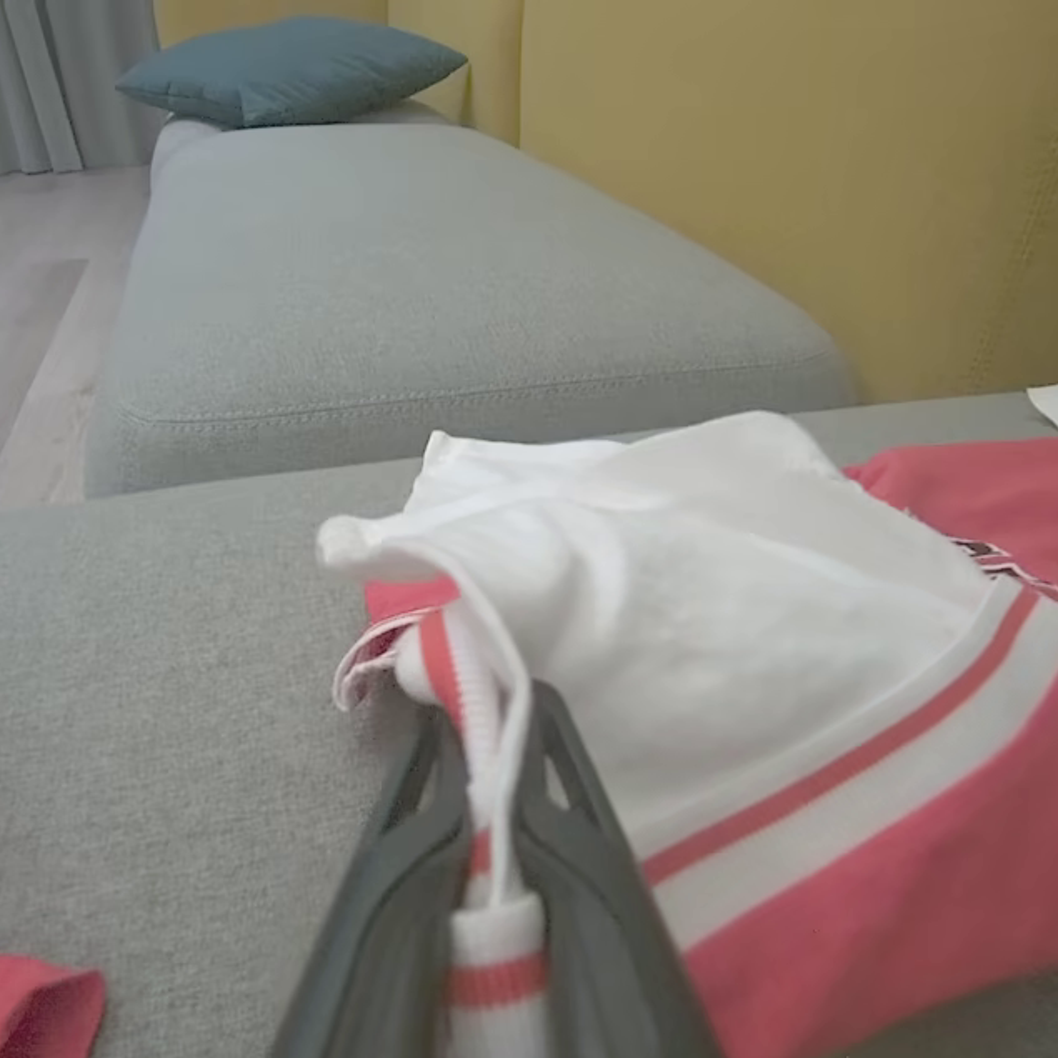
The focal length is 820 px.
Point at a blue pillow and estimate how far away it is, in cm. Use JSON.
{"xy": [307, 69], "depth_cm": 134.6}
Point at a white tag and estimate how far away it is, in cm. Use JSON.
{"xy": [1055, 397], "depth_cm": 39.8}
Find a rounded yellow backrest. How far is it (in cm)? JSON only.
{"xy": [1032, 185], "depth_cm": 50.0}
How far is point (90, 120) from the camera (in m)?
2.910
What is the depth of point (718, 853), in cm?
11.0
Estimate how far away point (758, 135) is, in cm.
73.5
